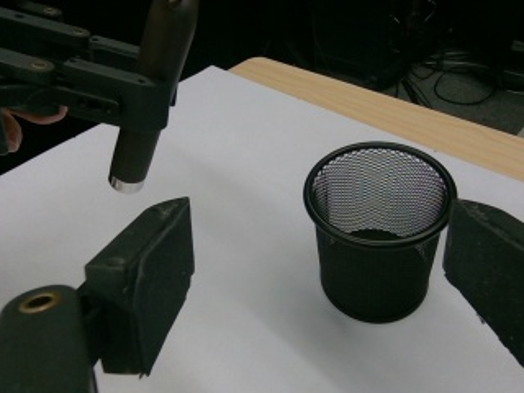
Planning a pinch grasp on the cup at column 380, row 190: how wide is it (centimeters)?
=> About 7.9 cm
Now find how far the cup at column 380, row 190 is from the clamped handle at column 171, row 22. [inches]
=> About 7.1 in
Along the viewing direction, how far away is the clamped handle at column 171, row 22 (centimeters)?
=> About 13.4 cm
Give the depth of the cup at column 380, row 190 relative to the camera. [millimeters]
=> About 261 mm
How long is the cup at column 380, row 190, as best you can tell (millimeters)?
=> About 124 mm
